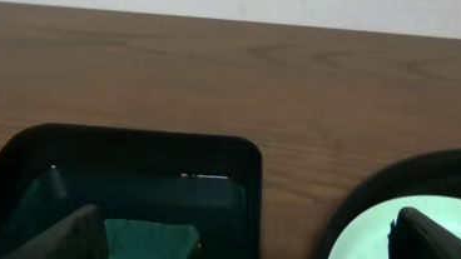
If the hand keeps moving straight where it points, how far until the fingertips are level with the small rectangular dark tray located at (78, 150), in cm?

19.5 centimeters

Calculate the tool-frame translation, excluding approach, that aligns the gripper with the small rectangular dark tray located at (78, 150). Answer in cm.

13.6 centimeters left, 11.7 centimeters down

